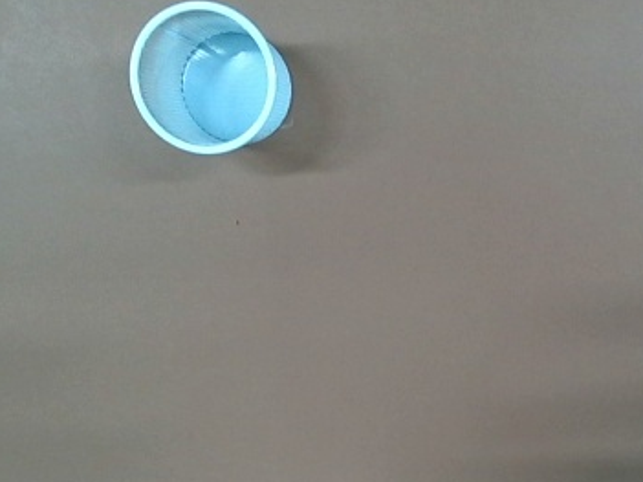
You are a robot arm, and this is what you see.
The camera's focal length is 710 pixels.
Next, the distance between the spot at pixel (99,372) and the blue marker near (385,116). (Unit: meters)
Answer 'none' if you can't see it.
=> none
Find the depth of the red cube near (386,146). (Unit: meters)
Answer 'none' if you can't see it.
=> none
